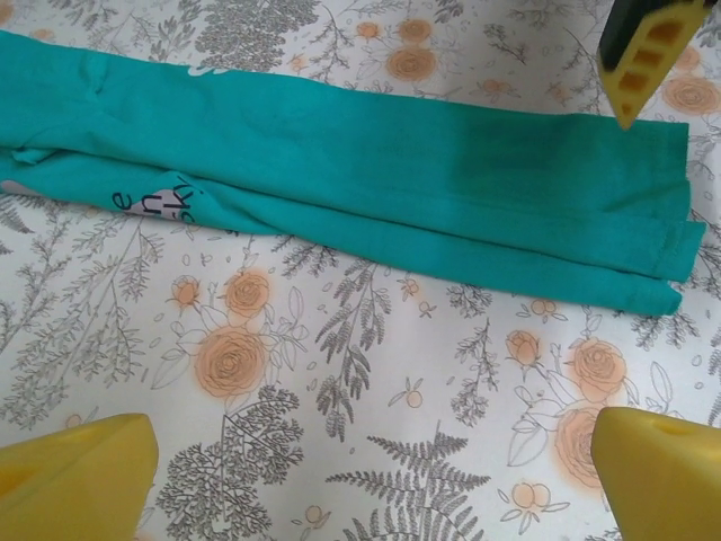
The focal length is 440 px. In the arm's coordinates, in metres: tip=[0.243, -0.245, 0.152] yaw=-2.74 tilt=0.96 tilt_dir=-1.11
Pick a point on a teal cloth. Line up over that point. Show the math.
Teal cloth: at (564, 207)
Spot straight below the gripper: (396, 476)
Error right in the image ≈ 0.105 m
Error up in the image ≈ 0.141 m
Image right, in the arm's axes = (cos(yaw), sin(yaw)) = (cos(-2.74), sin(-2.74)) = (-0.920, -0.391)
Image up, in the arm's axes = (-sin(yaw), cos(yaw)) = (0.391, -0.920)
Move = error right × image right + error up × image up = 0.105 × (-0.920, -0.391) + 0.141 × (0.391, -0.920) = (-0.041, -0.171) m
New position = tip + move = (0.243, -0.245) + (-0.041, -0.171) = (0.202, -0.416) m
Distance to move = √((-0.041)² + (-0.171)²) = 0.176 m
Already lined up (within 0.02 m)? 0.176 ≥ 0.02, so no
